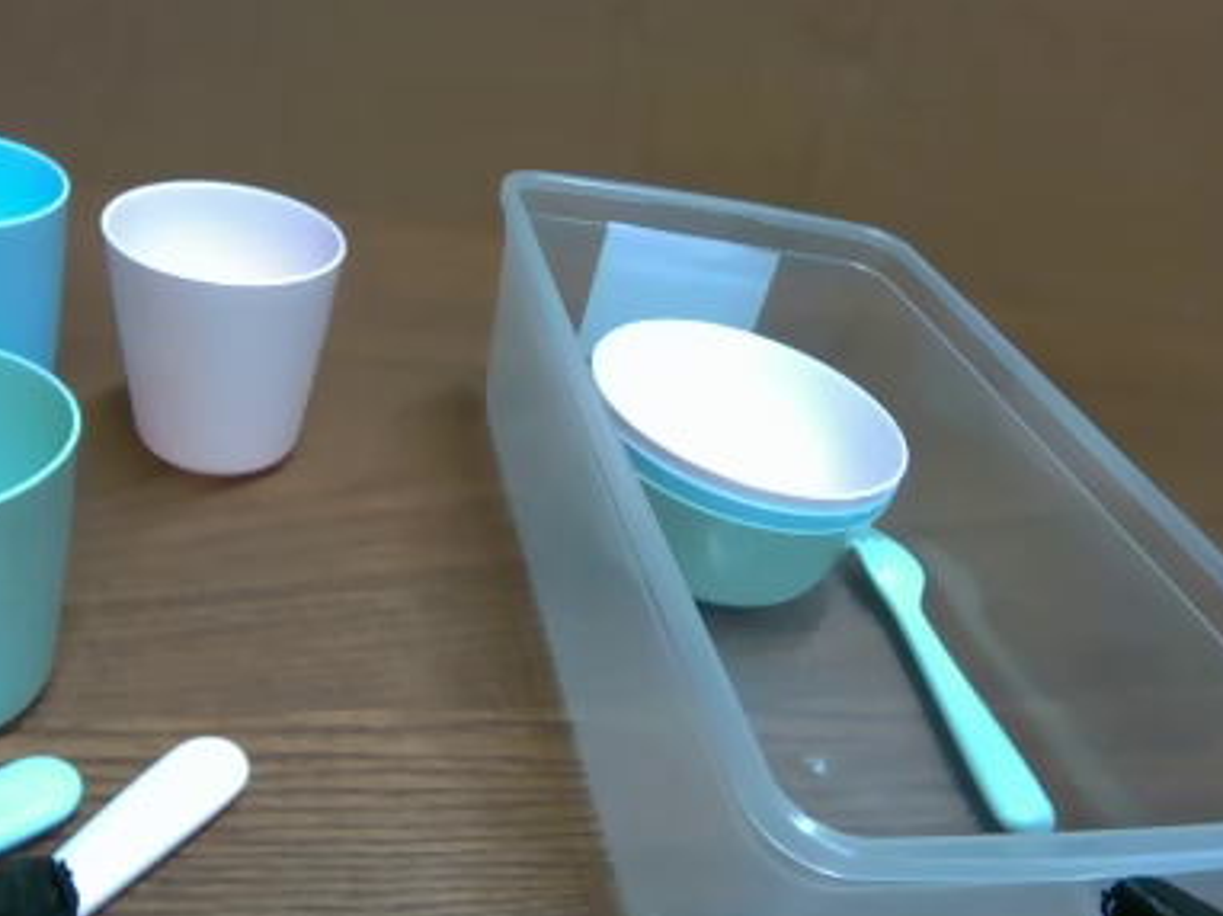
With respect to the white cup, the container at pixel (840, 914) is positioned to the right in the frame.
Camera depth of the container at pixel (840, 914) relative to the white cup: closer.
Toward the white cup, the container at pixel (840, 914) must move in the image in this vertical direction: up.
